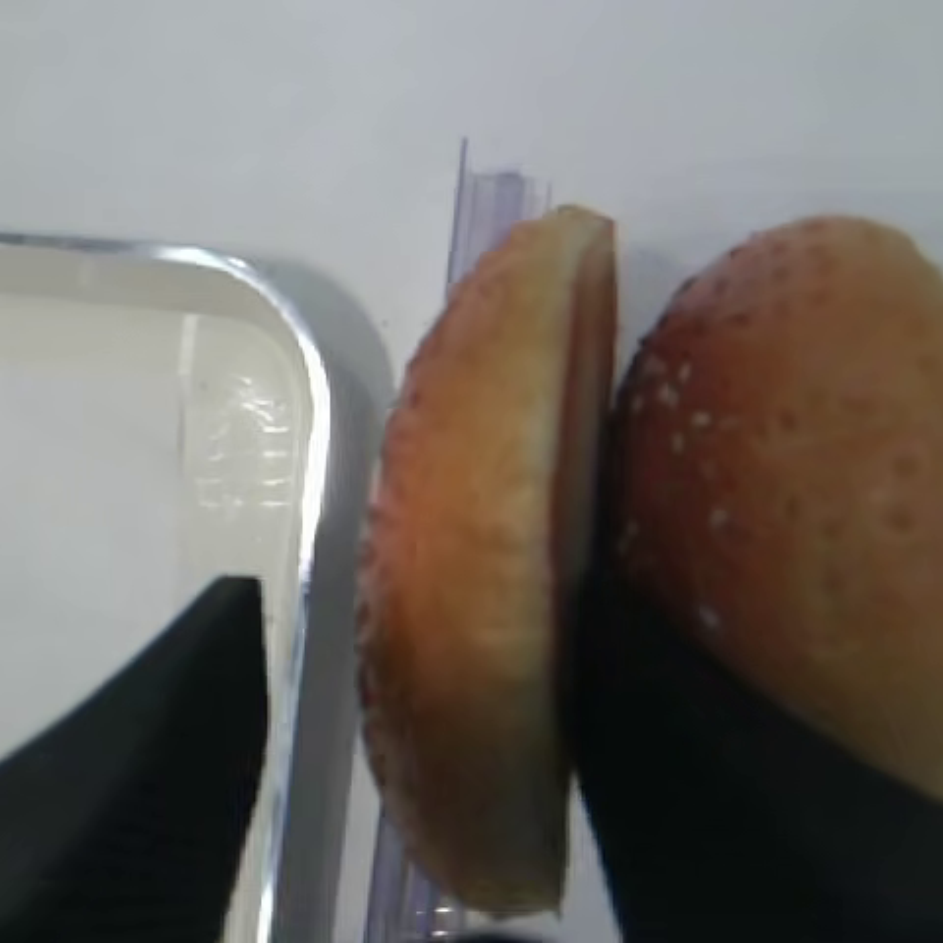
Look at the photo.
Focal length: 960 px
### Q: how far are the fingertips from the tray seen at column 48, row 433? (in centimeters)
11.6

